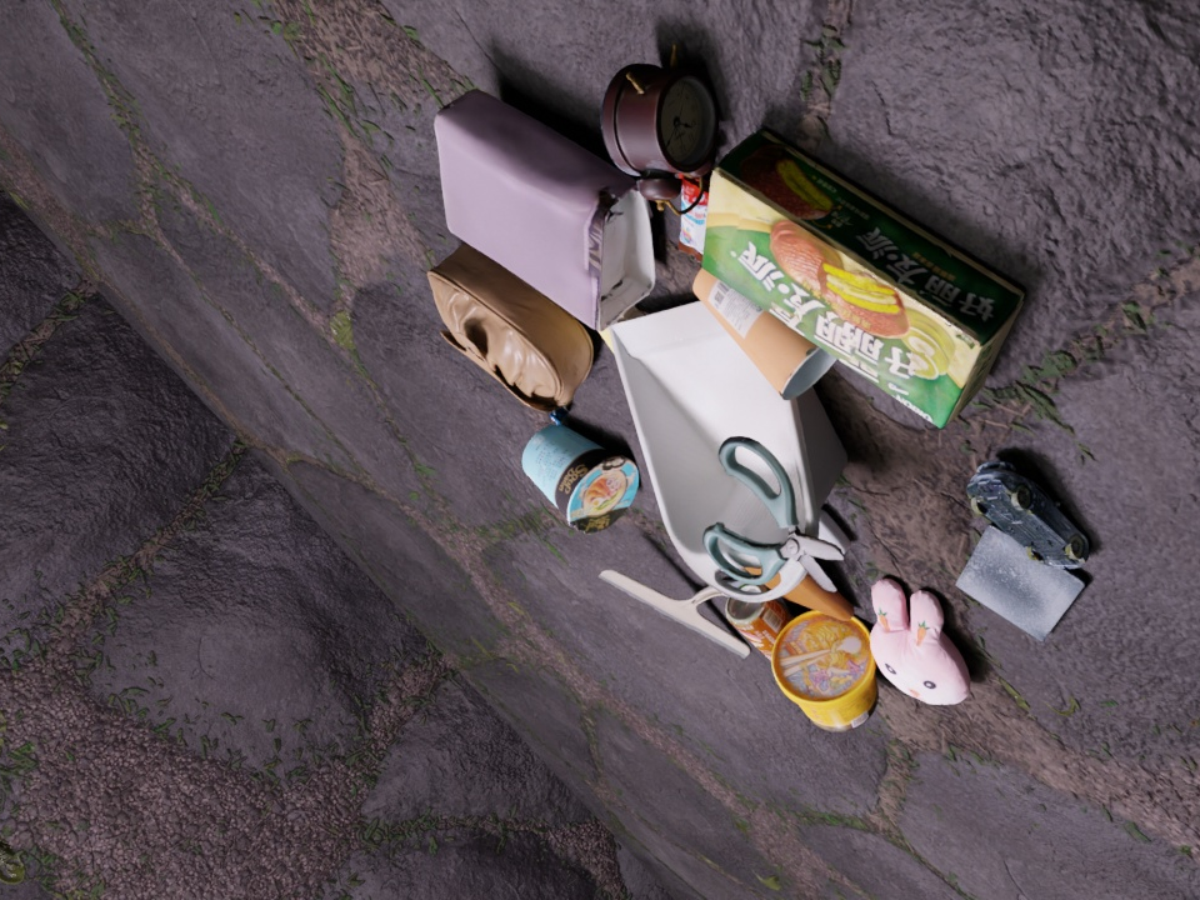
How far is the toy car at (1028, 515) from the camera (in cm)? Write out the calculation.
Endpoints: (974, 474), (1086, 560)
Real span ~ 11.6 cm
Span in the image = sqrt((1086 - 974)**2 + (560 - 474)**2) = 141 px
Focal length ~ 1150 px
Depth = focal length * real span / span in the image = 1150 * 11.6 / 141 = 94.6 cm
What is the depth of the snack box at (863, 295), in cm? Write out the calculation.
Endpoints: (711, 186), (992, 366)
Real span ~ 25.0 cm
Span in the image = sqrt((992 - 711)**2 + (366 - 186)**2) = 334 px
Depth = focal length * real span / span in the image = 1150 * 25.0 / 334 = 86.1 cm
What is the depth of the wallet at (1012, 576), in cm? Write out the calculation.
Endpoints: (970, 555), (1066, 612)
Real span ~ 10.0 cm
Span in the image = sqrt((1066 - 970)**2 + (612 - 555)**2) = 112 px
Depth = focal length * real span / span in the image = 1150 * 10.0 / 112 = 102.7 cm
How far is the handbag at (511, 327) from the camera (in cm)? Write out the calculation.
Endpoints: (432, 268), (580, 385)
Real span ~ 20.9 cm
Span in the image = sqrt((580 - 432)**2 + (385 - 268)**2) = 189 px
Depth = focal length * real span / span in the image = 1150 * 20.9 / 189 = 127.2 cm
